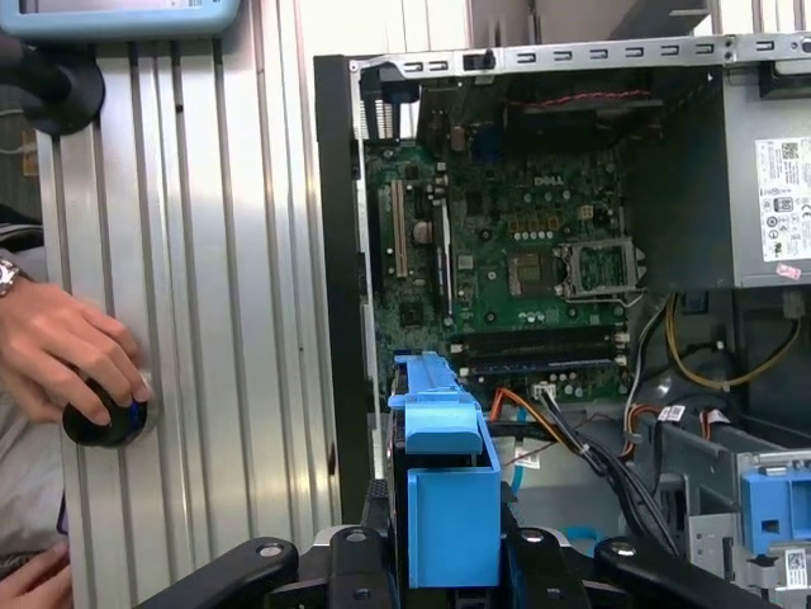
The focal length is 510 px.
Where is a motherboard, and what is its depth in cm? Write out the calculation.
Pixel: (504, 269)
Edges: (499, 386), (503, 159)
Span in the image = √((503 − 499)² + (386 − 159)²) = 227 px
True span ≈ 20.5 cm
Distance = focal length × true span ÷ span in the image = 510 × 20.5 ÷ 227 = 46.1 cm
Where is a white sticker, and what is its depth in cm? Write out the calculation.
Pixel: (783, 159)
Edges: (783, 138), (783, 259)
Span in the image = 259 − 138 = 121 px
True span ≈ 7.7 cm
Distance = focal length × true span ÷ span in the image = 510 × 7.7 ÷ 121 = 32.5 cm
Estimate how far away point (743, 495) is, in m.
0.314
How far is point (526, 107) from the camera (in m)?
0.316
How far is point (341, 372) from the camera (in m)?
0.301
